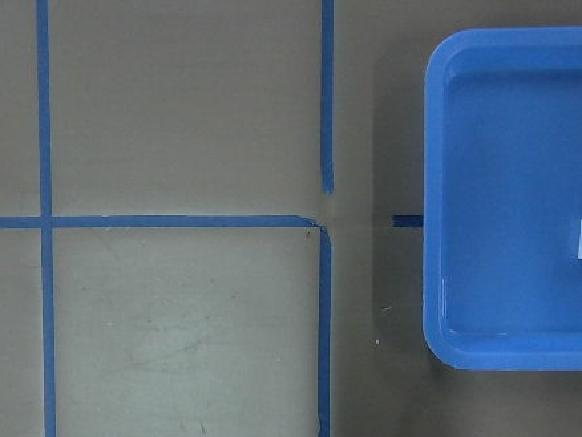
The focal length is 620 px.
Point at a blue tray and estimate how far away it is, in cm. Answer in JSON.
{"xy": [550, 122], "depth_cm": 50.5}
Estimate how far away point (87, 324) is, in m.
0.542
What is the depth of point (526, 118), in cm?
50.6
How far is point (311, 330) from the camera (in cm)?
53.0
